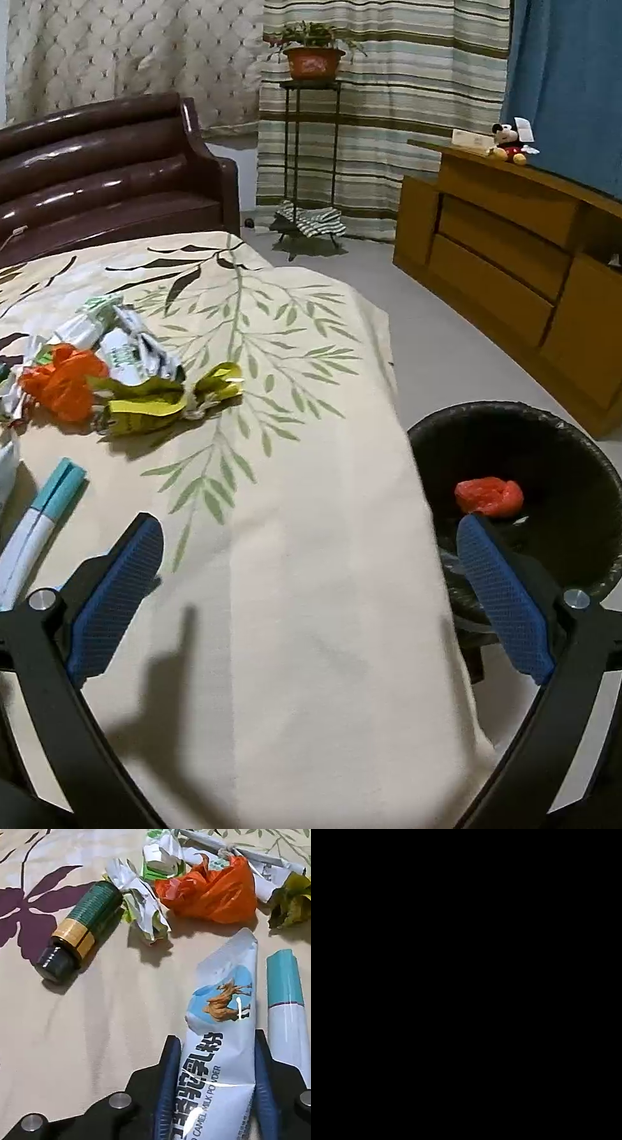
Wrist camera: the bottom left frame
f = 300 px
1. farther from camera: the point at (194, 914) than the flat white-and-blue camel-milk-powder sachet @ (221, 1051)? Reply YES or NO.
YES
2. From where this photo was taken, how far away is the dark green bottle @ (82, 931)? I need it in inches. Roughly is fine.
7 in
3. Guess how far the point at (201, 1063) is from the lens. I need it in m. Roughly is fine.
0.10 m
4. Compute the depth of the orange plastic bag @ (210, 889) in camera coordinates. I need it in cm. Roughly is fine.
16 cm
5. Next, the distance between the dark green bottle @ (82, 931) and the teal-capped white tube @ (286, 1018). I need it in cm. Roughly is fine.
12 cm
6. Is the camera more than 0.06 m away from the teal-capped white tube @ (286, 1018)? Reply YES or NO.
YES
